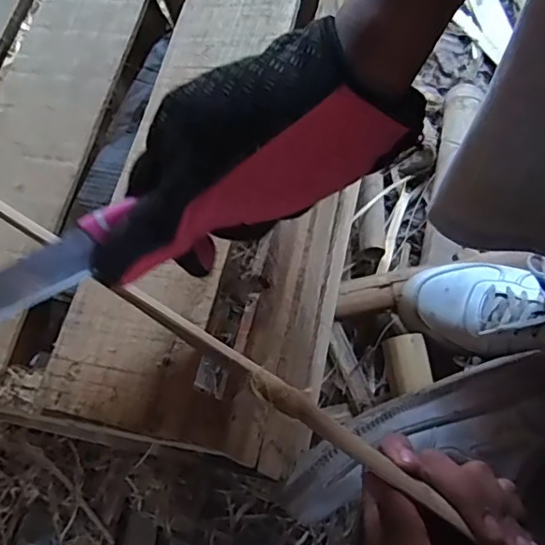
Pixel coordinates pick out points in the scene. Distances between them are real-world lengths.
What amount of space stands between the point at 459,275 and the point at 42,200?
0.436 m

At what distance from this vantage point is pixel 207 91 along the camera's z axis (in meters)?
0.235

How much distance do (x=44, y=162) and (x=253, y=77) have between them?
0.233 metres

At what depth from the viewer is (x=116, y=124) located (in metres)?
0.673

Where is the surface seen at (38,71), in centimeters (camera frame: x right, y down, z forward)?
(-17.9, -15.4, 44.1)

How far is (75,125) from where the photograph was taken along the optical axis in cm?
41.2

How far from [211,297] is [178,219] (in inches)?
4.22

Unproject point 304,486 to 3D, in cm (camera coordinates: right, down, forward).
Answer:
(2.8, 17.9, 46.7)

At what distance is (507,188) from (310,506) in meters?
0.303

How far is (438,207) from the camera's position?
478mm

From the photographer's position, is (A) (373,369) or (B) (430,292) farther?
(A) (373,369)

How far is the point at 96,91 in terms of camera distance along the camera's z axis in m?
0.421

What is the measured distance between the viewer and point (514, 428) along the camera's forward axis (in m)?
0.488

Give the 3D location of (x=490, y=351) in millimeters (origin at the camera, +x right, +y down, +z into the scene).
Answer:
(230, 84, 588)

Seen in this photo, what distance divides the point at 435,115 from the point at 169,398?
0.705 metres

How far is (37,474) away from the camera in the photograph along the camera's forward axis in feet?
2.193

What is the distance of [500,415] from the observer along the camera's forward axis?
49.5cm

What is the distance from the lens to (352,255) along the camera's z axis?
29.95 inches

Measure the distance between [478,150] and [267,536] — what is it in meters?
0.489
